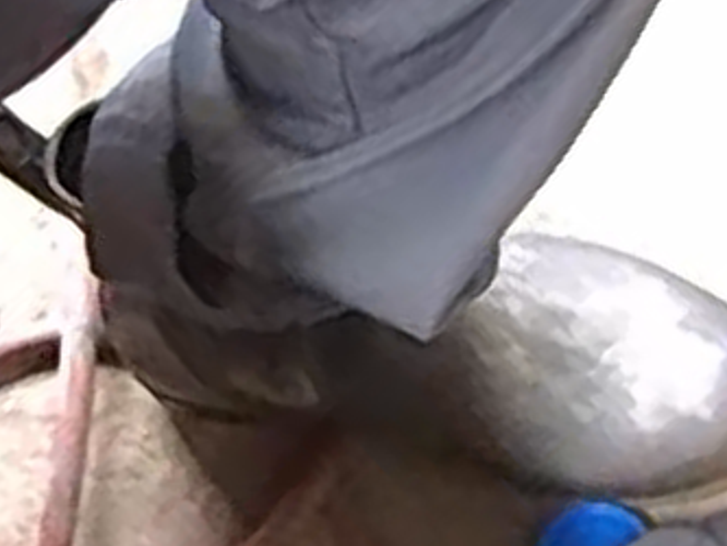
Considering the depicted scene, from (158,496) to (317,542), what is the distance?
71 mm

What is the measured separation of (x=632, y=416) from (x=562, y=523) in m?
0.05

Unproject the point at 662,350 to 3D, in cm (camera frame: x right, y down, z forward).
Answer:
(11.1, 2.9, 58.4)

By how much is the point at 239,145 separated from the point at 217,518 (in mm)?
243

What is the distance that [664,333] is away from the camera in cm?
58.6

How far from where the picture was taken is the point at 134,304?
0.57 m

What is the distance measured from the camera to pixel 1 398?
67.5cm

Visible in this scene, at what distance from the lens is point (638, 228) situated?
0.64 metres

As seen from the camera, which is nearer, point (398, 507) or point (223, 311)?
point (223, 311)

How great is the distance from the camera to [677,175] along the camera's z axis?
2.114 ft

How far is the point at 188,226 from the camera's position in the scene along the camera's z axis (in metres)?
0.47

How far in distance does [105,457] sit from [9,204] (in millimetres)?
122

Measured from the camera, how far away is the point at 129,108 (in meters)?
0.48

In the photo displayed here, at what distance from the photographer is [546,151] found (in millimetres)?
402

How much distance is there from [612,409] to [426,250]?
0.18 m

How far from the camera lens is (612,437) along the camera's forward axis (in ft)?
1.89

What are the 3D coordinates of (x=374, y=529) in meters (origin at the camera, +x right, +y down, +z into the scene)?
(0.004, 0.099, 0.611)

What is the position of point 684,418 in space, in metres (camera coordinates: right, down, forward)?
(0.117, 0.053, 0.574)
